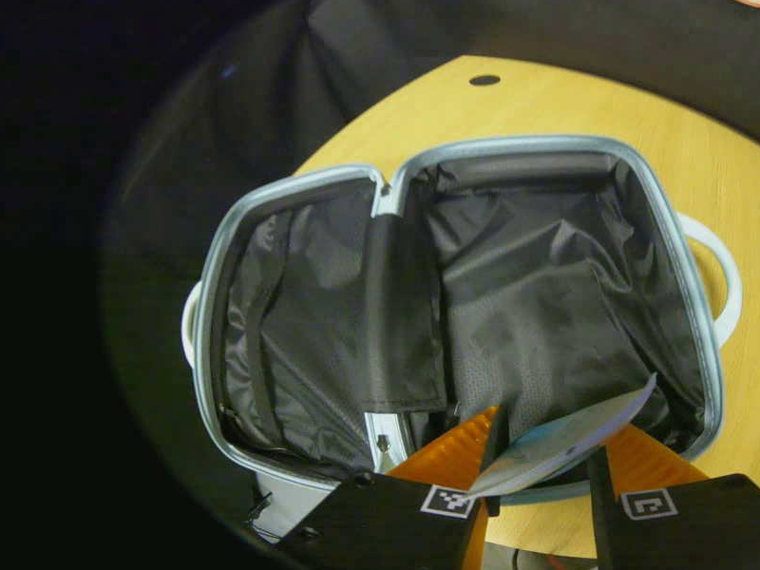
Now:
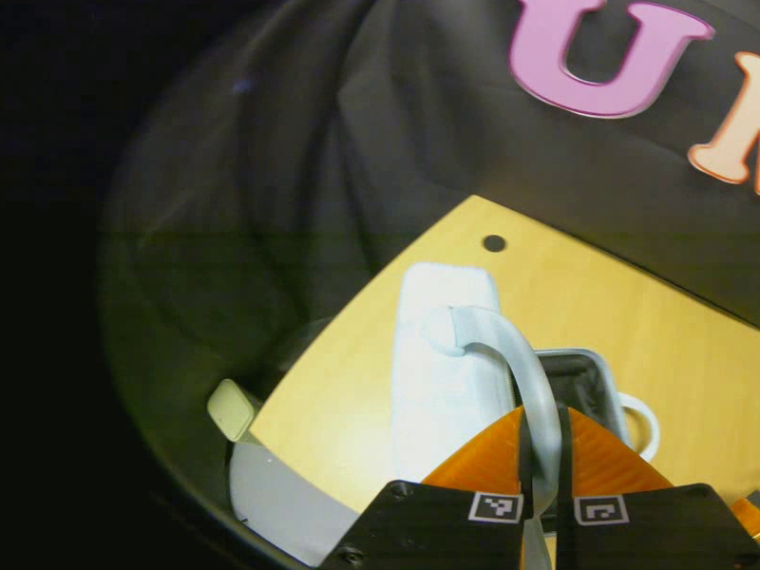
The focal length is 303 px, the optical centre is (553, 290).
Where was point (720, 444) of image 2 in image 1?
out of view
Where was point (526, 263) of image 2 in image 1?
[523, 91]
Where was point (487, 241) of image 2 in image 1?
[476, 80]
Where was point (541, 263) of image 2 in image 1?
[543, 91]
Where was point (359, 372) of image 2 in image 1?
hidden
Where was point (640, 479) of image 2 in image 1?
on the gripper
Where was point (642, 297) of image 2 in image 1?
[682, 128]
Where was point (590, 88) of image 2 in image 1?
out of view
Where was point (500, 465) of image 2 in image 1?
on the gripper
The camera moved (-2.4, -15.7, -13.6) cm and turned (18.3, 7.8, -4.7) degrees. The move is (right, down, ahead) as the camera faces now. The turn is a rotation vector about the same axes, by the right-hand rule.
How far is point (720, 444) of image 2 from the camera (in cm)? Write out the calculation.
Same point in image 1: out of view, so can't triangulate
Depth ≈ 42.9 cm
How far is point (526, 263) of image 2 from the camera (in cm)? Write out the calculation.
Same point in image 1: (523, 91)
Lens distortion: too large to triangulate
Depth ≈ 60.6 cm
